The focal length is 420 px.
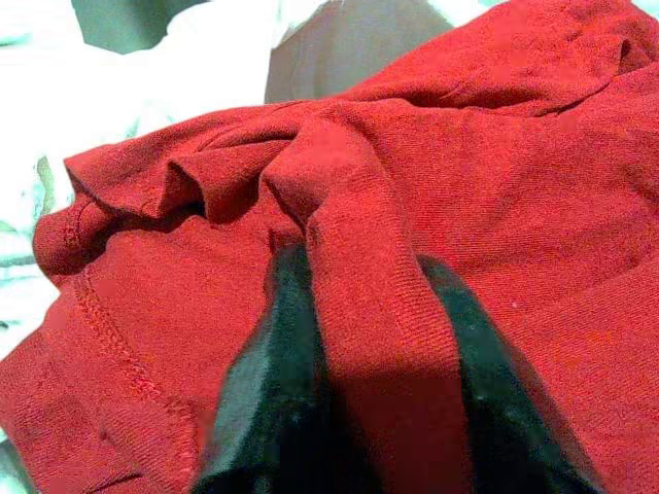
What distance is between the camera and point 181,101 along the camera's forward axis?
0.621ft

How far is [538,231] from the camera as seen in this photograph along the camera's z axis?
10.6 cm

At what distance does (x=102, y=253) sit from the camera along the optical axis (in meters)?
0.121

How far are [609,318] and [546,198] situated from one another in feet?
0.110

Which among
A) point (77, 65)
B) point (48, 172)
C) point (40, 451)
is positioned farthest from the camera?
point (77, 65)

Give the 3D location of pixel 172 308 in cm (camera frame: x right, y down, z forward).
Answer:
(-3.6, 1.6, 9.6)

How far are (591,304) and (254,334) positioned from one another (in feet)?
0.266

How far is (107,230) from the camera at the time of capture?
0.388 feet

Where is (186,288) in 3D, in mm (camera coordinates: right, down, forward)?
(-34, 12, 100)

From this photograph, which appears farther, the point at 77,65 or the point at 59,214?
the point at 77,65

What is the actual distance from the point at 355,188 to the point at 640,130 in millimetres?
94

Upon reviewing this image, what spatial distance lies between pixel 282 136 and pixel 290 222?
0.025 metres

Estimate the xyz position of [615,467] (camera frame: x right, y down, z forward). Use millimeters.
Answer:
(54, 43, 77)

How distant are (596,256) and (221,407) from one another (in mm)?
98

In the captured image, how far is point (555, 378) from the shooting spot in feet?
0.282

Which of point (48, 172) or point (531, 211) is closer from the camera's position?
point (531, 211)

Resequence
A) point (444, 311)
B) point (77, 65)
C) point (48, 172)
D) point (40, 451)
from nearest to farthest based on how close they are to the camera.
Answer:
1. point (444, 311)
2. point (40, 451)
3. point (48, 172)
4. point (77, 65)

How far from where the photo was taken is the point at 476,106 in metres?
0.128

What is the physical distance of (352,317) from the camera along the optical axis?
0.206ft

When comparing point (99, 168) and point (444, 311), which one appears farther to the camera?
point (99, 168)

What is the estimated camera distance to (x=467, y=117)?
0.118 metres

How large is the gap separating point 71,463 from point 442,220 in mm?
99

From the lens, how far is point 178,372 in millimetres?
84
